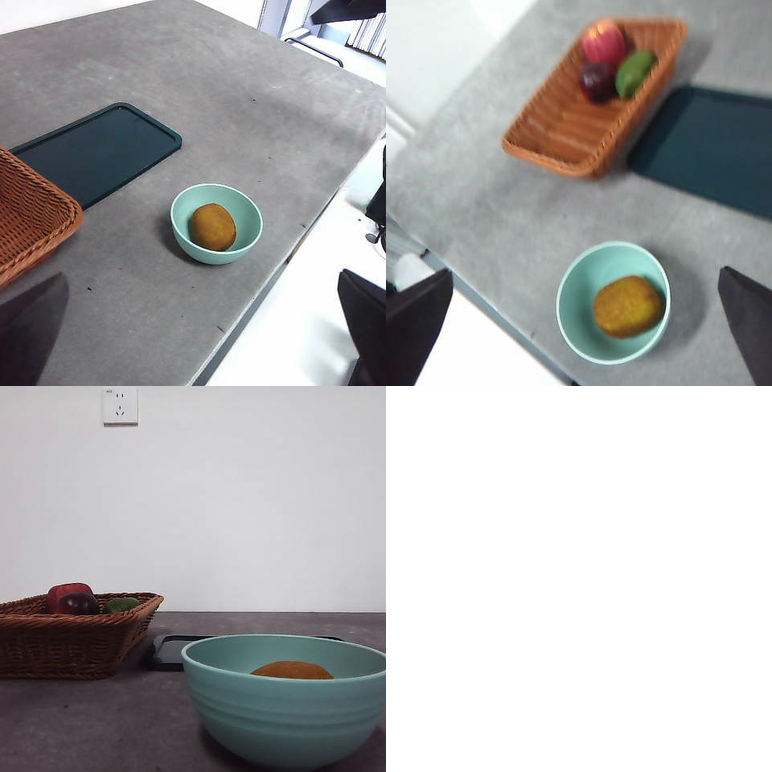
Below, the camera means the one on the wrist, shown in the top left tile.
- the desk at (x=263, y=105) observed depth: 789 millimeters
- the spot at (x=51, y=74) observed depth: 745 millimeters
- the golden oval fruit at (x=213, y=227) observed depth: 467 millimeters
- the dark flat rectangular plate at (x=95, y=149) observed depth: 601 millimeters
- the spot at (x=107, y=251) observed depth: 470 millimeters
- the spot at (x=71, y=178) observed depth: 546 millimeters
